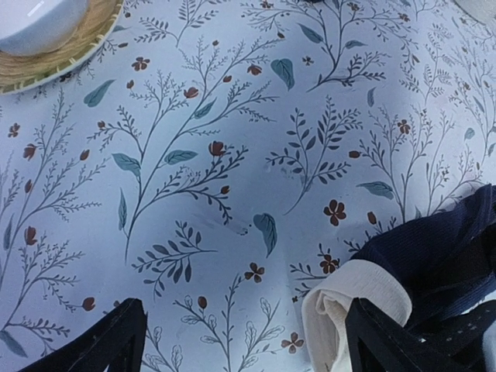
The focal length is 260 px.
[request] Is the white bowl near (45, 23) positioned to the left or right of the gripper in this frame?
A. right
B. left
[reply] B. left
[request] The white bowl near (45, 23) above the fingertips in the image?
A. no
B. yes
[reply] B. yes
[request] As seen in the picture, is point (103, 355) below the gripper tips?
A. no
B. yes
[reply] B. yes
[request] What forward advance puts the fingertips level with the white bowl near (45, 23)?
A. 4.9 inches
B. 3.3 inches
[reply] A. 4.9 inches
